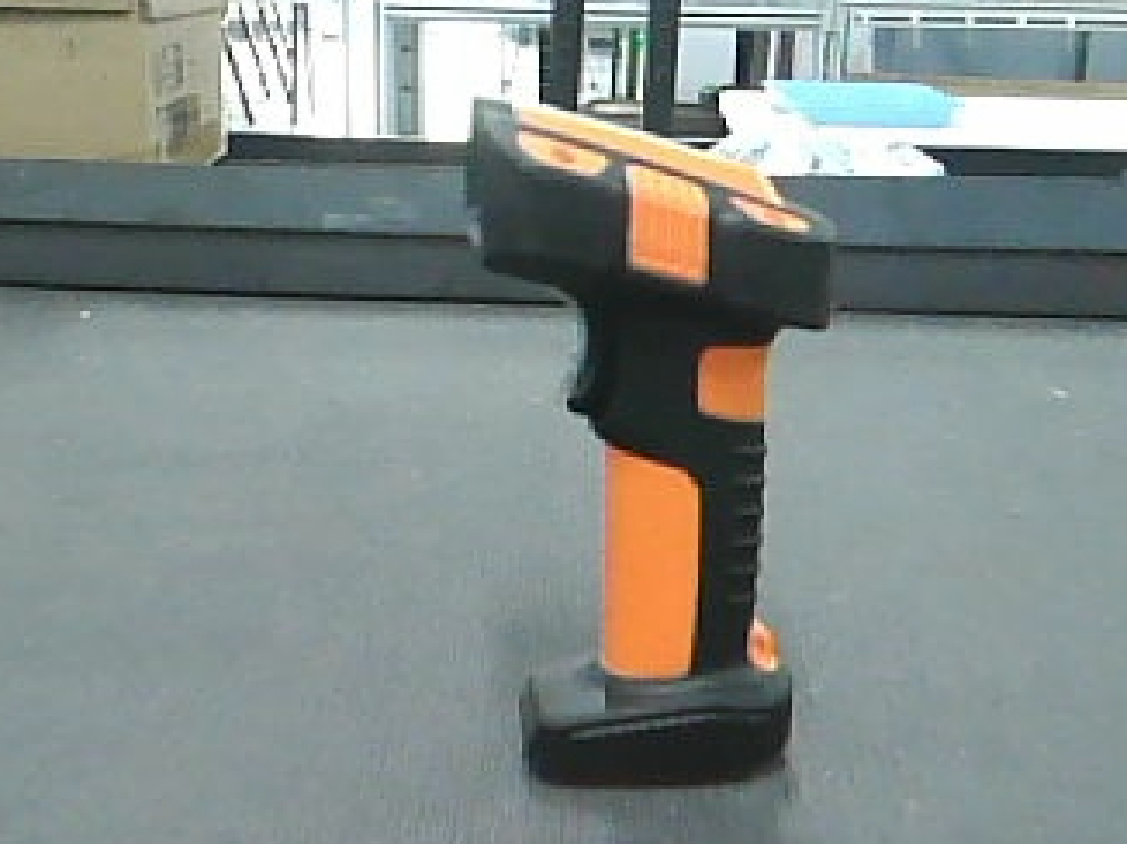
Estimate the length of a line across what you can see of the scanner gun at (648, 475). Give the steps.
Physical size ≈ 17.8 cm
Opposite edges: (648, 133), (648, 780)
Apparent size = 780 - 133 = 647 px
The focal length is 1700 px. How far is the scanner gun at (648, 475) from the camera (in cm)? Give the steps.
Distance = focal length × physical size / apparent size = 1700 × 17.8 / 647 = 46.8 cm
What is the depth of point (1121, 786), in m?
0.489
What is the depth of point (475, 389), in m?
0.871
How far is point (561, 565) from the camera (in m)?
0.647
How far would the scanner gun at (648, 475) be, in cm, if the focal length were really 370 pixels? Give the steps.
Distance = focal length × physical size / apparent size = 370 × 17.8 / 647 = 10.2 cm
